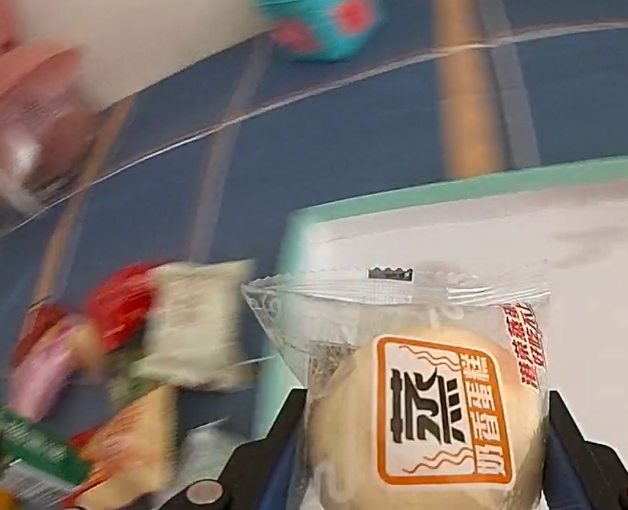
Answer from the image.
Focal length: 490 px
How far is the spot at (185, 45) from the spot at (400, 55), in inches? In the real scene, the spot at (185, 45) and the spot at (400, 55) are separated by 12.3 inches, point to point.
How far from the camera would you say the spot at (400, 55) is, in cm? Relative to the camera, the spot at (400, 55) sits at a depth of 37.2 centimeters.
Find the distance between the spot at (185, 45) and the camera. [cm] The camera sees the spot at (185, 45) at a depth of 55.4 centimeters.
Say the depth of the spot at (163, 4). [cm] Seen from the camera, the spot at (163, 4) lies at a depth of 51.0 centimeters.
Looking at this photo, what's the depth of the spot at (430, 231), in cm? The distance between the lens and the spot at (430, 231) is 26.8 centimeters.
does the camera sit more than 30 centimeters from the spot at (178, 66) yes
